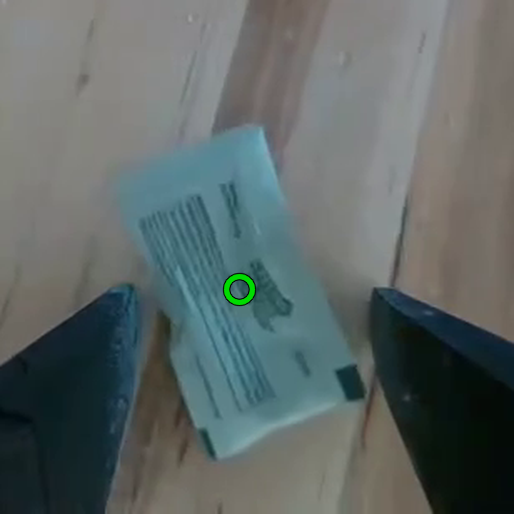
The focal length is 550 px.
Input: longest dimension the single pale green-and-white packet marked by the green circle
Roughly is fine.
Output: Around 59 mm
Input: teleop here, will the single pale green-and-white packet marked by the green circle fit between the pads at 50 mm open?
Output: Yes
